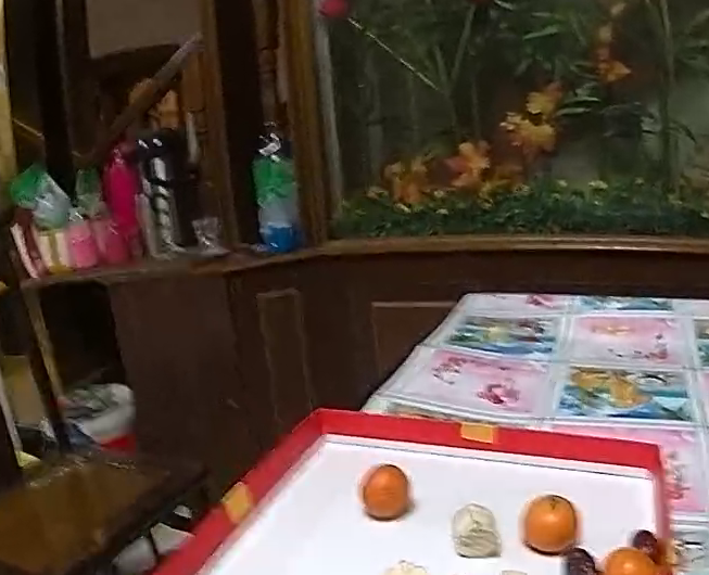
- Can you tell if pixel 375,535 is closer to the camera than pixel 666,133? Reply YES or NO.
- YES.
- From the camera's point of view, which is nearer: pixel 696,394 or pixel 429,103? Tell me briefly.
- pixel 696,394
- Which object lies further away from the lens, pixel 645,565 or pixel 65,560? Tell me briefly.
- pixel 65,560
